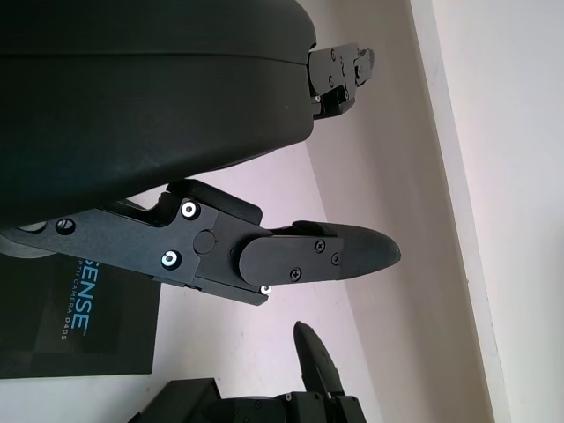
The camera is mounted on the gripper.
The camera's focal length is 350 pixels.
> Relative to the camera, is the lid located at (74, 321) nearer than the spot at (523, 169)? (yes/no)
yes
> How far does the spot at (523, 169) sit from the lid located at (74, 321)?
It comes to 57.0 cm.
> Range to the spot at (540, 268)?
It's roughly 52.6 cm from the lens.
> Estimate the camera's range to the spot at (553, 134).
46.8 cm.
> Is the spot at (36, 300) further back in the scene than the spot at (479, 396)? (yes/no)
no
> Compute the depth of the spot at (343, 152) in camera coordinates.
That's 57.9 cm.
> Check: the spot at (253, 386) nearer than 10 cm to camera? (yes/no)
no
